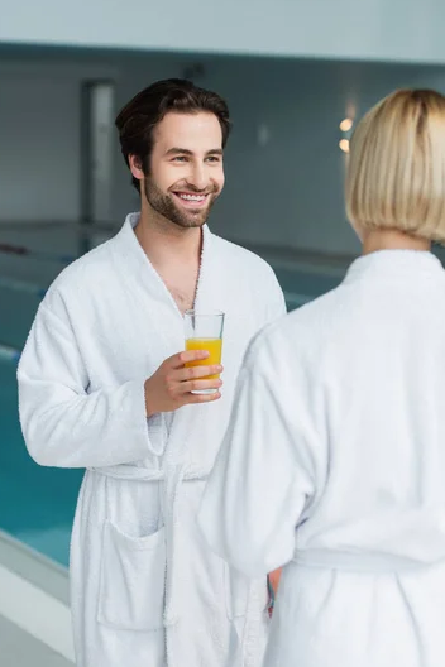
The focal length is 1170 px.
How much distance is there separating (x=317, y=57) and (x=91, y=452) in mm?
10325

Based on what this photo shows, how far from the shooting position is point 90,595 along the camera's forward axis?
6.56 ft

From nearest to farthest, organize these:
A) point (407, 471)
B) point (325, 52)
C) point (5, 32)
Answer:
point (407, 471), point (5, 32), point (325, 52)

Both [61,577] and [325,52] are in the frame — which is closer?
[61,577]

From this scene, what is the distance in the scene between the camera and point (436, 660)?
1.38 metres

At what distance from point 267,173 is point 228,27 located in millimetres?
5825

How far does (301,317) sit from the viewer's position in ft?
4.38

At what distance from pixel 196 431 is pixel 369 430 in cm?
70

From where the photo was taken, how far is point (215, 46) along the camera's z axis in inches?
434

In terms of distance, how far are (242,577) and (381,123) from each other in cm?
89

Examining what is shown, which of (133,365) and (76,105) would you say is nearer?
(133,365)

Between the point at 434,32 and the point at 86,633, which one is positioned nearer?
the point at 86,633

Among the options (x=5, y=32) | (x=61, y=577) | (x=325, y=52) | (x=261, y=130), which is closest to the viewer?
(x=61, y=577)

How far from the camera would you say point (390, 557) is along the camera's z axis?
4.54 feet

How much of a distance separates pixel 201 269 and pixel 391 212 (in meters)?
0.81

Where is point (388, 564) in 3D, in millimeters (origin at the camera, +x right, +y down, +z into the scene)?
(197, 273, 1389)

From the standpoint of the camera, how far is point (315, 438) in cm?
133

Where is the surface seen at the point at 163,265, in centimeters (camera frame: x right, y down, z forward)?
(-11, -12, 213)

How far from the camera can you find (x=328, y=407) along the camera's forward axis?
4.35ft

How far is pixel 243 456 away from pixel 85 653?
2.71ft

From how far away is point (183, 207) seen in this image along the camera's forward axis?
2.01m

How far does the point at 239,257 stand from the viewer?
2.17 meters

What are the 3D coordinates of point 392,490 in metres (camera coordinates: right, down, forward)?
(0.20, 0.18, 1.35)
